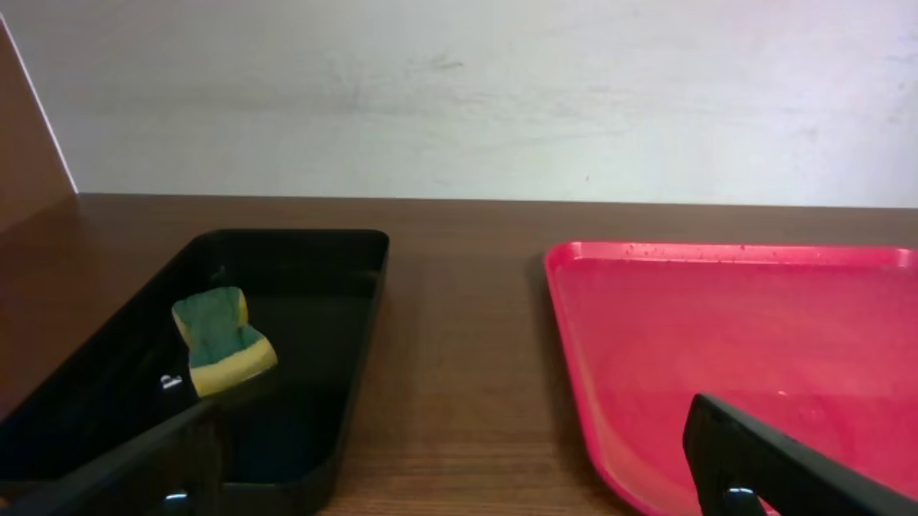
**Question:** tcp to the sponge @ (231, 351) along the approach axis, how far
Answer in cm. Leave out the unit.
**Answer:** 18.8

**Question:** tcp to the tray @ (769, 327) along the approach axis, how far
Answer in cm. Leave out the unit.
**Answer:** 25.4

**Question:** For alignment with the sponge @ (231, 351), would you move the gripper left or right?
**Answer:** left

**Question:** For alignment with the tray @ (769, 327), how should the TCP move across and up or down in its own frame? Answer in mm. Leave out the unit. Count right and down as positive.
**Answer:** +261, +151

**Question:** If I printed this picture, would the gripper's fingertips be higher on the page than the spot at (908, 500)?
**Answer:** yes

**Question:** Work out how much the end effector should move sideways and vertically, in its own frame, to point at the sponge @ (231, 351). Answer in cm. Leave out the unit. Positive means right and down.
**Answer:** -15.7, +12.6

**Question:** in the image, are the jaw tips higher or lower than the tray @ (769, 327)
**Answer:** lower

